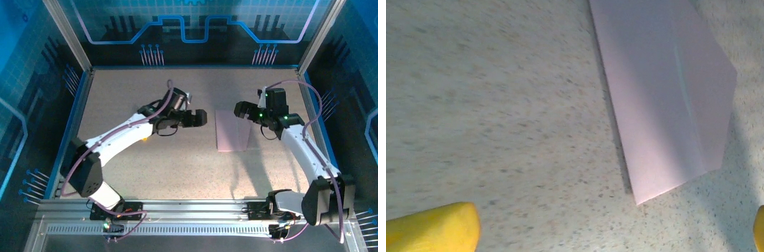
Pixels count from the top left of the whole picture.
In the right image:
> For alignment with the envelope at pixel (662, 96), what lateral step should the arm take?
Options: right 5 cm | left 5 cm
right 5 cm
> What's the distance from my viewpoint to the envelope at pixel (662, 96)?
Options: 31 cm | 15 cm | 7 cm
31 cm
